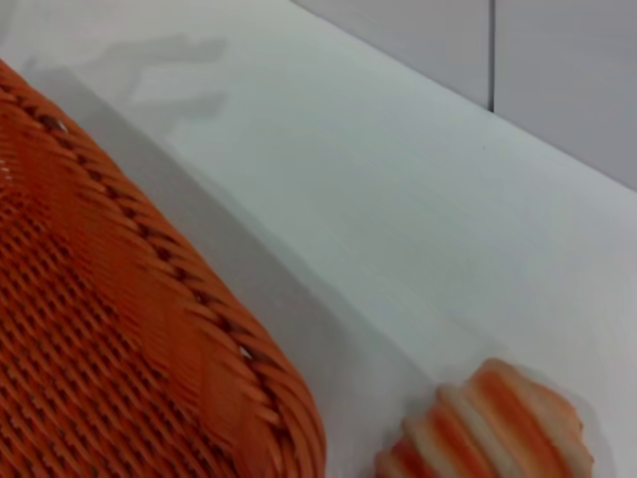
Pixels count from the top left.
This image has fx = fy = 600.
<question>Which of point [352, 196] or point [605, 399] is the shorter distance from the camera? Reply in plain English.</question>
<answer>Comparing how far point [352, 196] and point [605, 399] are from the camera, the nearer is point [605, 399].</answer>
<question>Looking at this photo, is point [142, 73] or point [300, 285] farther from where the picture was taken? Reply in plain English.</question>
<answer>Depth comparison of point [142, 73] and point [300, 285]: the farther is point [142, 73].</answer>
<question>Report the depth value at point [574, 105]. (Unit: inches) Reply in plain English.</question>
<answer>Along the camera's viewing axis, point [574, 105] is 10.1 inches out.</answer>
<question>How much distance separates the camera from point [214, 210]? (Unit: inches) Reply in plain English.</question>
<answer>In camera coordinates, point [214, 210] has a depth of 12.1 inches.</answer>
